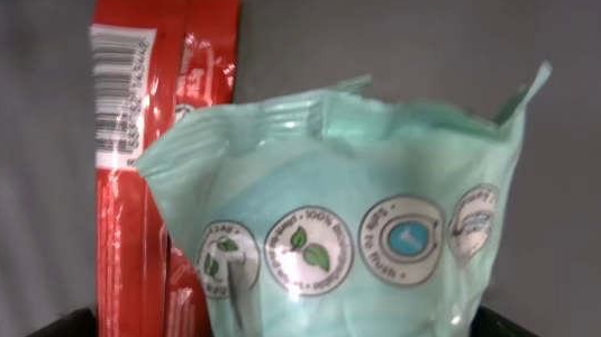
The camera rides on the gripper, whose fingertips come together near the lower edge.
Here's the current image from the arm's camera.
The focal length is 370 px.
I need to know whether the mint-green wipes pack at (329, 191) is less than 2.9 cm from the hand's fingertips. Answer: No.
